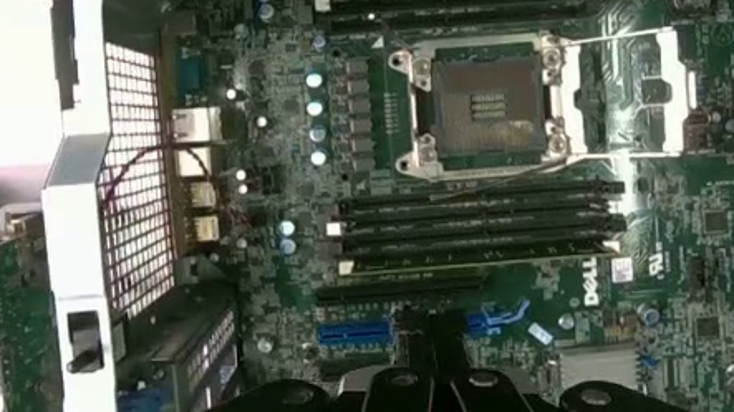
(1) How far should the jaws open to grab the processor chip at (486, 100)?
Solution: About 6 cm
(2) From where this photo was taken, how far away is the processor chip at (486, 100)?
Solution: About 35 cm
